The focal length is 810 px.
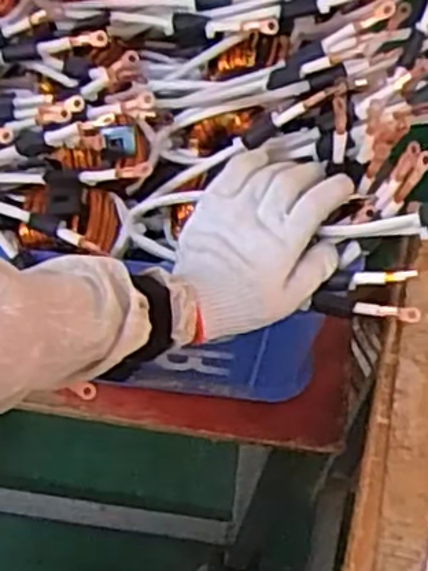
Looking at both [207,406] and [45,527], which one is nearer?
[207,406]

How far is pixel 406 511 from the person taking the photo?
675 millimetres

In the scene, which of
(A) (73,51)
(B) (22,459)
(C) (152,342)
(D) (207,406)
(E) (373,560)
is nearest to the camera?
(C) (152,342)

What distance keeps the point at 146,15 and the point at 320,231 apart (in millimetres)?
269

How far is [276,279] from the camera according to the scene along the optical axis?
60.6 centimetres

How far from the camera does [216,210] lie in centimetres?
61.7

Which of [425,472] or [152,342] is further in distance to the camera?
[425,472]

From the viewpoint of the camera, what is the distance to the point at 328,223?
0.64m

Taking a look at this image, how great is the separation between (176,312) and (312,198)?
0.14 m

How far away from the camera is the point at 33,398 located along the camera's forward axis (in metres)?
0.79

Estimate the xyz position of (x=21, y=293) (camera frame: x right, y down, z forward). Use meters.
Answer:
(-0.108, 0.005, 0.452)

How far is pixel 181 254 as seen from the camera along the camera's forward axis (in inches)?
24.68

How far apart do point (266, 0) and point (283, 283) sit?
0.840ft

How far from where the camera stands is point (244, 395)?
31.97 inches

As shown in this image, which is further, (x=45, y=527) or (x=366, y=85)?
(x=45, y=527)

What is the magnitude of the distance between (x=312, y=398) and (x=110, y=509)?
517 mm

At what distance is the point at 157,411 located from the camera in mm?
794

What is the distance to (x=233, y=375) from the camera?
0.79 meters

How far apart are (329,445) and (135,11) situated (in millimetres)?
446

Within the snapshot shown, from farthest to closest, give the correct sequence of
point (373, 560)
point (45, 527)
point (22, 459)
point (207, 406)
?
1. point (22, 459)
2. point (45, 527)
3. point (207, 406)
4. point (373, 560)

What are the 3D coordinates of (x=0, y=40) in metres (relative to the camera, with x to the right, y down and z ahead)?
(-0.183, -0.207, 0.713)

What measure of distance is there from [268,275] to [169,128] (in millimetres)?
183

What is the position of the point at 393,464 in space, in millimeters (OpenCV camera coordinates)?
(157, 158, 702)
